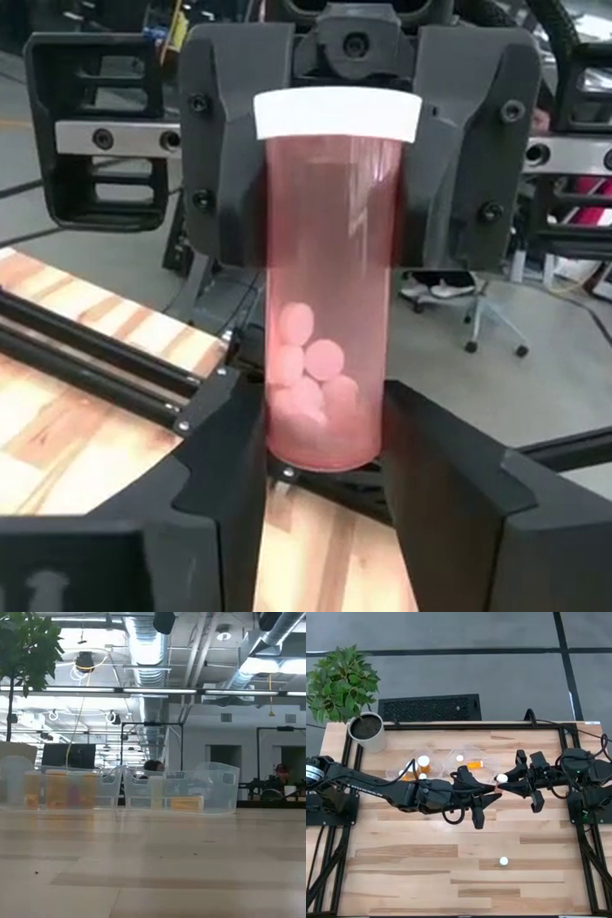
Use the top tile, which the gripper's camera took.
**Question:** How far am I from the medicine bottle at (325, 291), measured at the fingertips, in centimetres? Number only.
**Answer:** 2.7

